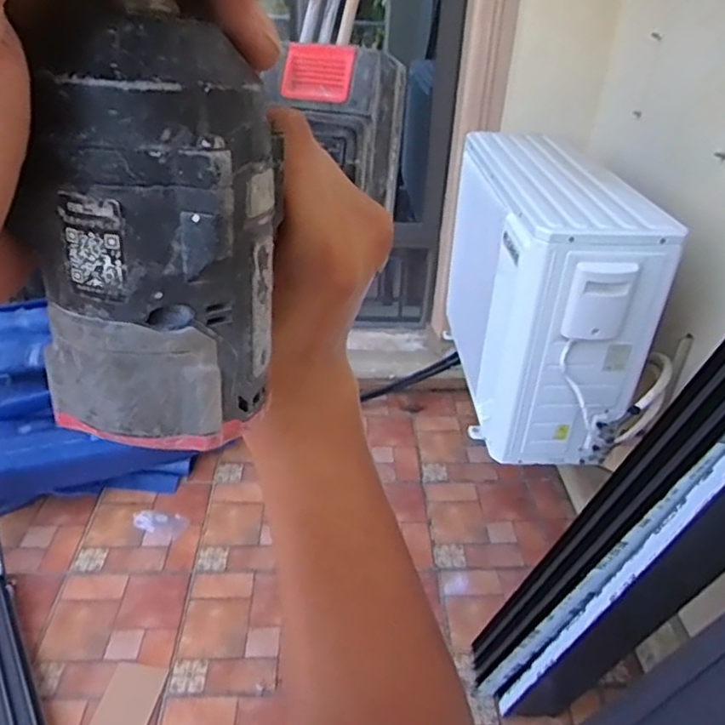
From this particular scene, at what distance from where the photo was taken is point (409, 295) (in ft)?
8.639

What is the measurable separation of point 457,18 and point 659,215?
1.166 meters

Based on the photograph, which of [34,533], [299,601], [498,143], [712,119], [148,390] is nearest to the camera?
[148,390]

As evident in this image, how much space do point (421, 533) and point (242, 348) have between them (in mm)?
1862

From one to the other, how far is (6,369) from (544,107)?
1941 millimetres

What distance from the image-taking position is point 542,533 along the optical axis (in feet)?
6.193

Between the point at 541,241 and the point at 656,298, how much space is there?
270 millimetres

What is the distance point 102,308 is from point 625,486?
1092 millimetres

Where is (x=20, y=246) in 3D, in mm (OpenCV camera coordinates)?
(-89, -30, 159)

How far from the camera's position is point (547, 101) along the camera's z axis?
1968mm

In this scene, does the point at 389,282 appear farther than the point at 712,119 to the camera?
Yes

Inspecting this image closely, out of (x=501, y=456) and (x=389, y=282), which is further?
(x=389, y=282)

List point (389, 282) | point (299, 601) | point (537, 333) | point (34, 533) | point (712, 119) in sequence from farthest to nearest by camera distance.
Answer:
point (389, 282) → point (34, 533) → point (712, 119) → point (537, 333) → point (299, 601)

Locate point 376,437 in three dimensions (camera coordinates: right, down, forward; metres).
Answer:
(0.054, 0.290, 2.346)

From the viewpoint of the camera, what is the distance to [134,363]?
0.156 metres

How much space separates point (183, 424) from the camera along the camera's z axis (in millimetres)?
166

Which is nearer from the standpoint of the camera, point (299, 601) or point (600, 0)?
point (299, 601)

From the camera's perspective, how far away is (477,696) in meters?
1.479

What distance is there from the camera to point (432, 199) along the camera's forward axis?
7.816 feet

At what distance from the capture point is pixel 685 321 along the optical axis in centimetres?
150.7

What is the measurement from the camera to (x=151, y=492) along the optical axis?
6.747 ft

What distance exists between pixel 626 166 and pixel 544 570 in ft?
3.925

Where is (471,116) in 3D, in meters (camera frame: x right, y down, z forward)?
(0.371, -0.835, 2.067)
